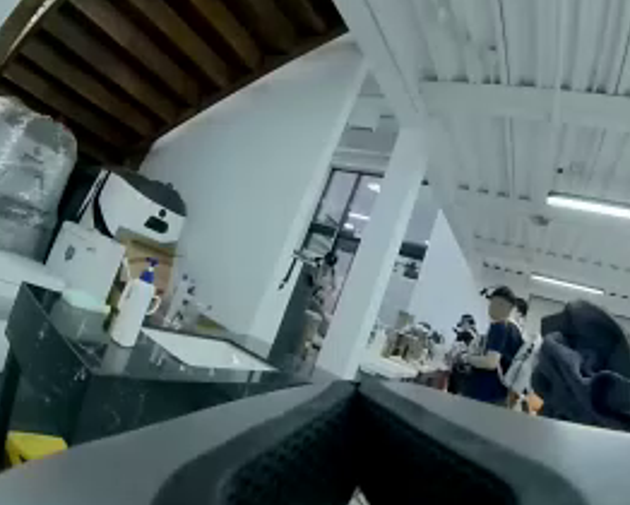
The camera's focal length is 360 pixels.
Roughly how much farther back than the spot at (289, 337) is the spot at (506, 227)?
Answer: 1.93 m
what depth is the spot at (602, 119) at
Answer: 1.79 m
Give me the range from the camera to the spot at (395, 49).
Answer: 2.01 m
Which of these is closer to the viewer: the spot at (364, 42) or the spot at (513, 188)?
Answer: the spot at (364, 42)
Can you estimate how far the spot at (364, 42) is from the spot at (395, 49)?
Answer: 0.20 m
The spot at (306, 68) is how far from the camera?
Answer: 2.35 m
how far is the spot at (306, 68) from the spot at (506, 227) in real life
Answer: 3.63 m
